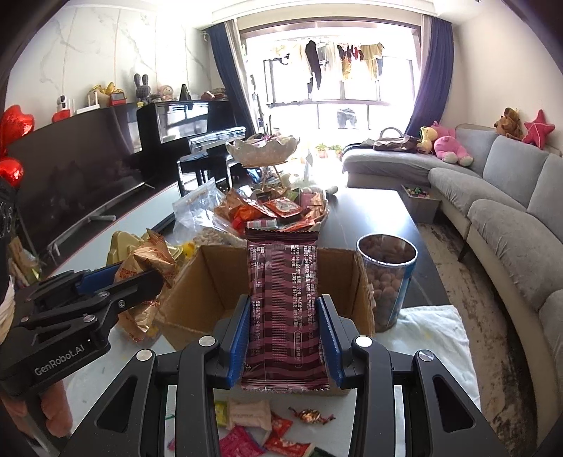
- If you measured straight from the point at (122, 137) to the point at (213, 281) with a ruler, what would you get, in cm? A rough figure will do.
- approximately 174 cm
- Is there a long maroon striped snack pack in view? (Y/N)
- Y
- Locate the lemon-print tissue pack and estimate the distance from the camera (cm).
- This photo doesn't show any lemon-print tissue pack.
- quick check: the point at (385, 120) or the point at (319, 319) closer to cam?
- the point at (319, 319)
